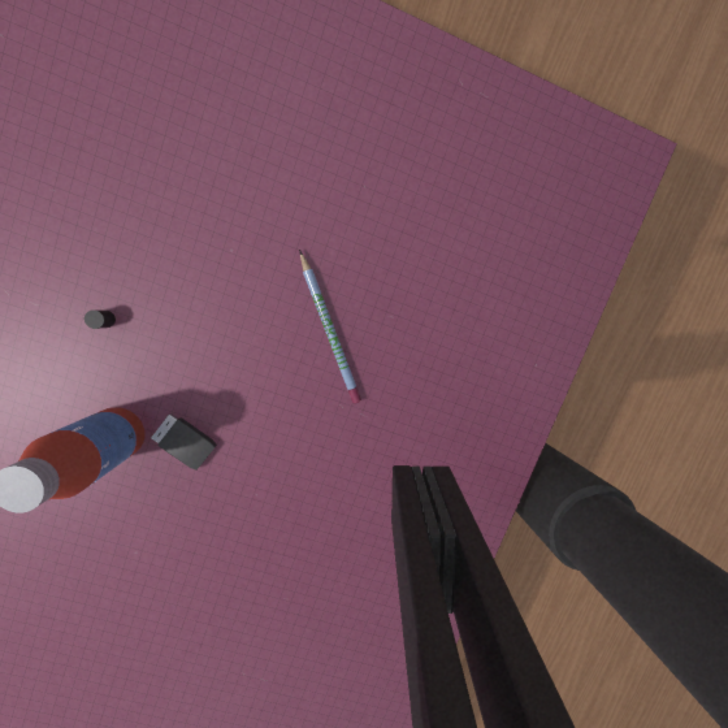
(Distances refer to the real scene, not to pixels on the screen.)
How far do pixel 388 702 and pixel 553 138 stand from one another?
0.57 m

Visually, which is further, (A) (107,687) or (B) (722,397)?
(B) (722,397)

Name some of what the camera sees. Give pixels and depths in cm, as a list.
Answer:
- bottle (70, 459): 24.8 cm
- cap (99, 319): 29.8 cm
- plug (183, 441): 32.6 cm
- pen (330, 330): 32.1 cm

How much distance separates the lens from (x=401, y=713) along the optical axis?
39.3 cm

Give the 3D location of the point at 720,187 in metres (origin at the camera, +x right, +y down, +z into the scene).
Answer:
(0.938, -0.463, 0.979)

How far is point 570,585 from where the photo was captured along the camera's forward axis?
3.684 ft

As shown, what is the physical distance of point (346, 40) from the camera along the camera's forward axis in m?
0.30

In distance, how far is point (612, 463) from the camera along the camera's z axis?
1074 mm

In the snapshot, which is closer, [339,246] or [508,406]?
[339,246]

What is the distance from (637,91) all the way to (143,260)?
3.992ft

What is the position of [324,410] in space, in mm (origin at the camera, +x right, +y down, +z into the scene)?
(-36, 42, 339)

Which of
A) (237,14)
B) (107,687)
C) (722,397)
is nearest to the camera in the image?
(237,14)

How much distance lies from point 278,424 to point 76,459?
14.6cm

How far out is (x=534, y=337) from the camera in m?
0.34

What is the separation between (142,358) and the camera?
0.32 meters

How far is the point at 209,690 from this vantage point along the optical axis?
1.223 ft

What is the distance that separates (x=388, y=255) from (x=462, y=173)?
0.09m

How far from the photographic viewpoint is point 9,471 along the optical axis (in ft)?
0.73
